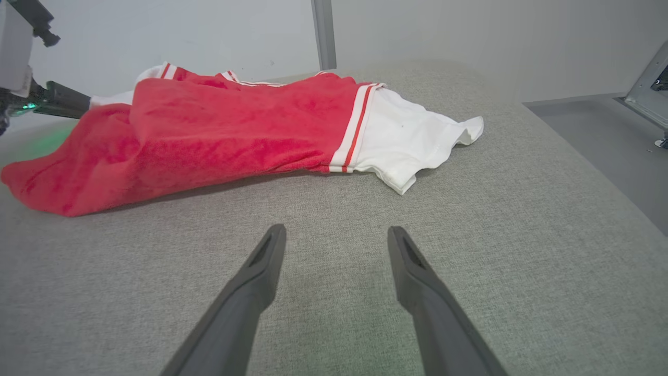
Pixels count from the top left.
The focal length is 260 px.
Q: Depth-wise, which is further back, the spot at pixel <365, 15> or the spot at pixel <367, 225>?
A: The spot at pixel <365, 15>
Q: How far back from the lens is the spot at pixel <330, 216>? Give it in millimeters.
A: ~188 mm
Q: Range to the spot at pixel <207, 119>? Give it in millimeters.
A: ~213 mm
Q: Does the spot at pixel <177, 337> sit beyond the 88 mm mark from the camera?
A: Yes
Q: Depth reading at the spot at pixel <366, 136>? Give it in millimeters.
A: ~227 mm
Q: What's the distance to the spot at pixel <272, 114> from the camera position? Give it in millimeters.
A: ~232 mm
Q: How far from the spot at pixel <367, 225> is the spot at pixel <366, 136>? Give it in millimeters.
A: ~85 mm
